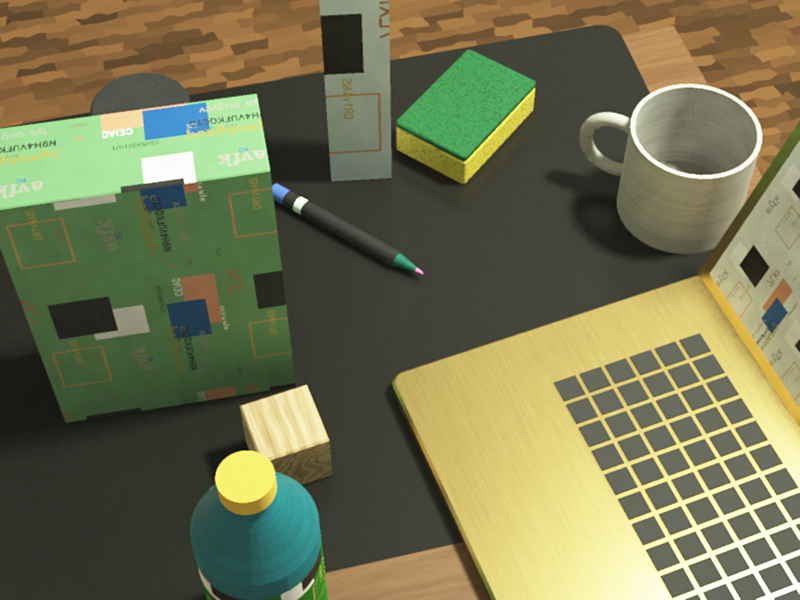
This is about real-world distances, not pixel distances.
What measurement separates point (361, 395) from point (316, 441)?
82mm

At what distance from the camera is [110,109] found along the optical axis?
3.191ft

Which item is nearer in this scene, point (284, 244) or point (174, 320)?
point (174, 320)

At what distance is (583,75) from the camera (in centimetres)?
112.5

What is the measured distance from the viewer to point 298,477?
888 mm

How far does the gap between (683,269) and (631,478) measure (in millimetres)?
190

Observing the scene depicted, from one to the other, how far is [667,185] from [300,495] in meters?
0.373

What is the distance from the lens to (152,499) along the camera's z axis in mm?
893

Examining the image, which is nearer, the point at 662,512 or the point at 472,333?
the point at 662,512

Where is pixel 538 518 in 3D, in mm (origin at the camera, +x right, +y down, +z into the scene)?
(87, 137, 870)

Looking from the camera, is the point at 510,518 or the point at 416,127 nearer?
the point at 510,518

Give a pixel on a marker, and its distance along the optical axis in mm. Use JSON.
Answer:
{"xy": [342, 228], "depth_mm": 1014}

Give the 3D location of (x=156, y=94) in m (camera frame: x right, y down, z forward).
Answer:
(-0.173, -0.146, 0.981)

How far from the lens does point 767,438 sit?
90.3 cm

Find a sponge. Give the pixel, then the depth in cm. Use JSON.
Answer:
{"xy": [465, 115], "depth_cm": 105.4}

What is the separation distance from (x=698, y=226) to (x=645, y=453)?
0.185 m

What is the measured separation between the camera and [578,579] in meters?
0.844

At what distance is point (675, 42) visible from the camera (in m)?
1.148

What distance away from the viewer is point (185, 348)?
0.886 metres
